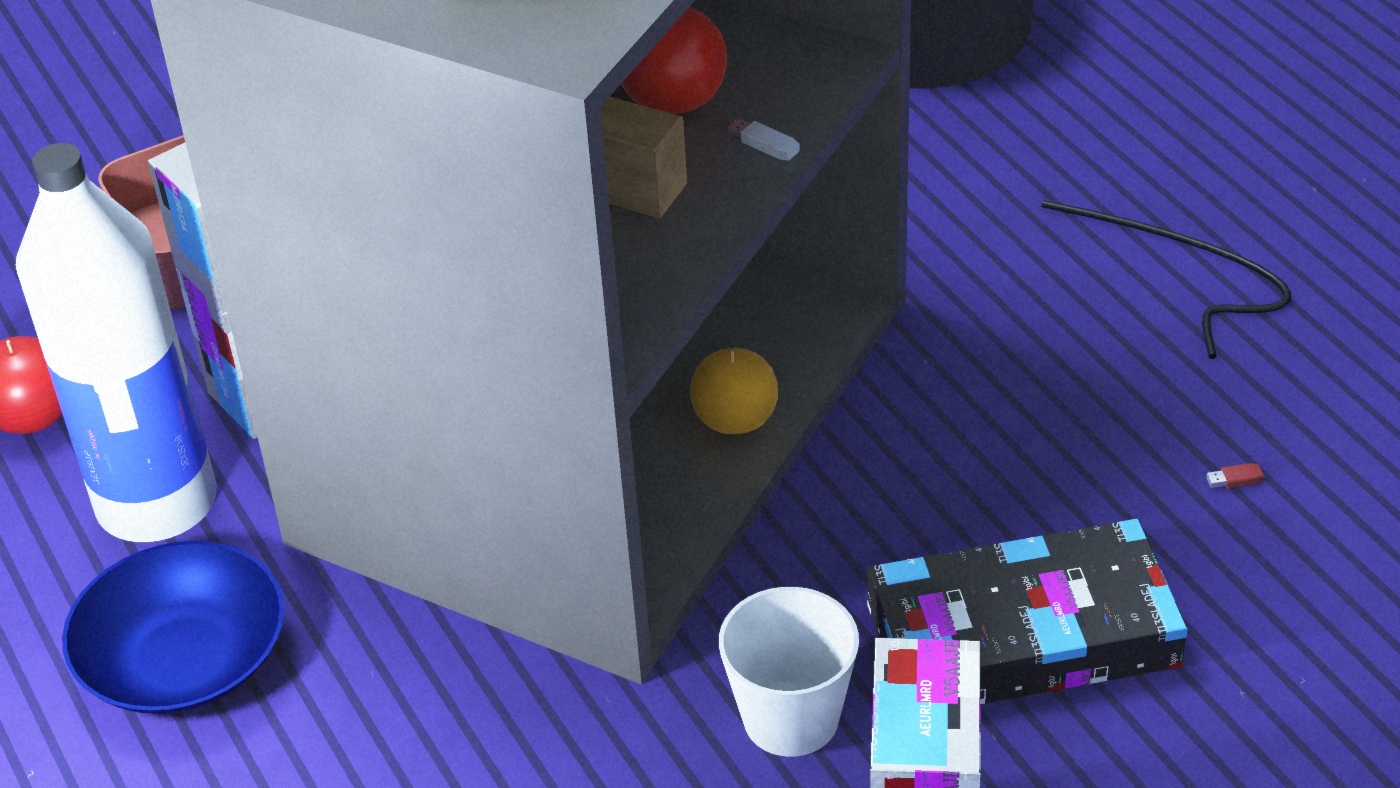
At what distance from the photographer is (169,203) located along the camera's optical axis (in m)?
1.679

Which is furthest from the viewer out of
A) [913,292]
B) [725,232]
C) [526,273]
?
[913,292]

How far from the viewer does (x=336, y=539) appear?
65.99 inches

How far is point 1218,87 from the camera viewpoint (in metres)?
2.038

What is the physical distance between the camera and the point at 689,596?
1642mm

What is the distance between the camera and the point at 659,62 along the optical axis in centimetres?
159.3

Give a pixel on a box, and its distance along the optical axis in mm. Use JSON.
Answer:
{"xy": [1039, 608], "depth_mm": 1588}

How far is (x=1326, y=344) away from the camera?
5.940 ft

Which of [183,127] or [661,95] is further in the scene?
[661,95]

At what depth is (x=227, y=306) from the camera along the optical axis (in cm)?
155.6

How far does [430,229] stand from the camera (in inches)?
55.31

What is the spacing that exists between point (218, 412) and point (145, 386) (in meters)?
0.185

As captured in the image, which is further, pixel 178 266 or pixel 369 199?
pixel 178 266

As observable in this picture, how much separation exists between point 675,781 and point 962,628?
0.210m

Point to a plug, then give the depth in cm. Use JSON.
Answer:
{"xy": [765, 139], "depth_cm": 160.2}

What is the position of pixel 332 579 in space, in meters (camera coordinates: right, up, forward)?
(-0.254, -0.128, 1.688)

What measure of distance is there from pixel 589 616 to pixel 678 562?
101 millimetres

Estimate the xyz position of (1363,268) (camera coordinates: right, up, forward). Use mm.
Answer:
(508, 96, 1869)

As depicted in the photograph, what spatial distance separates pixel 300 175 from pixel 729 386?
398 millimetres
